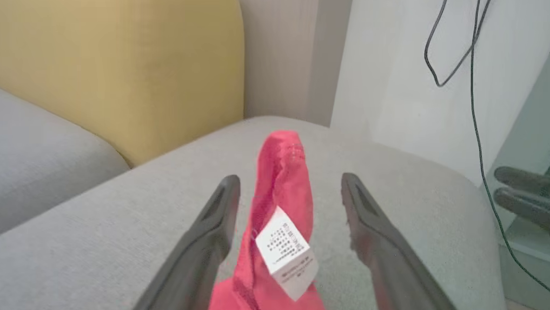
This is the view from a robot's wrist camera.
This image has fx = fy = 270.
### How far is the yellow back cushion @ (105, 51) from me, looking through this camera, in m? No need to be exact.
approx. 0.49 meters

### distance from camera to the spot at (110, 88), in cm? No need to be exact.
approx. 52 centimeters

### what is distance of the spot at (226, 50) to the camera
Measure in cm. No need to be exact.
approx. 62 centimeters

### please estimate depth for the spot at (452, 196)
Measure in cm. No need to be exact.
approx. 39 centimeters

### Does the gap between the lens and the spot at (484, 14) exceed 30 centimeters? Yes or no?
yes

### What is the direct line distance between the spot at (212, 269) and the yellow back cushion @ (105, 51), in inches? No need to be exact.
approx. 22 inches

